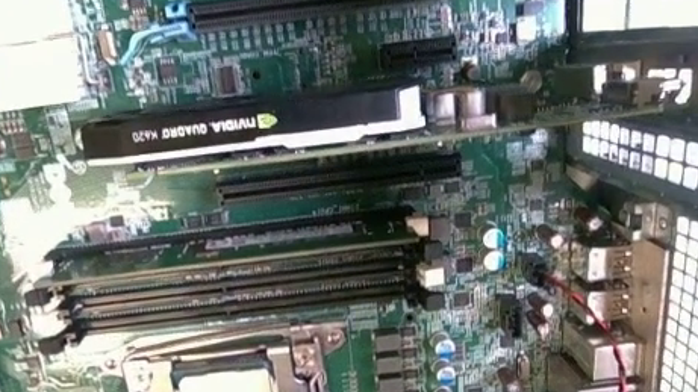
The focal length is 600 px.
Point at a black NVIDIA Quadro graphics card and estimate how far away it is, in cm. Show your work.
Pixel: (262, 126)
Edge pixels: (82, 147), (422, 106)
Apparent size = √((422 − 82)² + (147 − 106)²) = 342 px
Actual size ≈ 8.8 cm
Distance = focal length × actual size ÷ apparent size = 600 × 8.8 ÷ 342 = 15.4 cm
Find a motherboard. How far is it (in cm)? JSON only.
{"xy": [212, 161], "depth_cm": 15.2}
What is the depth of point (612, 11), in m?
0.19
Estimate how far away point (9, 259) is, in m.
0.23
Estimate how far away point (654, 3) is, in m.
0.17
